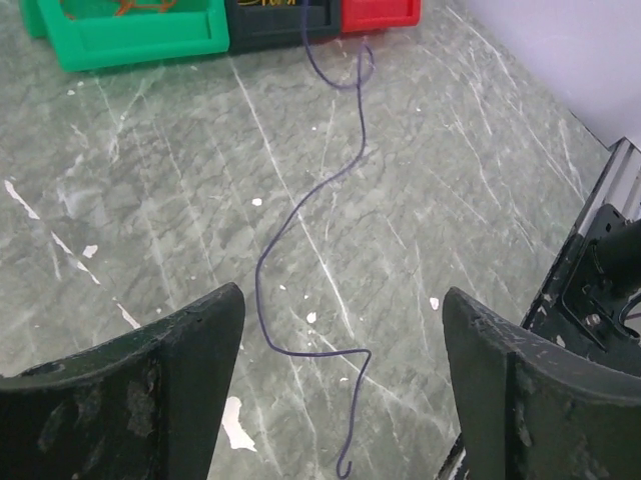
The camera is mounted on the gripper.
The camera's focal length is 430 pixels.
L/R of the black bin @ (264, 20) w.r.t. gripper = left
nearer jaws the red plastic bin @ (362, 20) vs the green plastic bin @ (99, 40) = green plastic bin
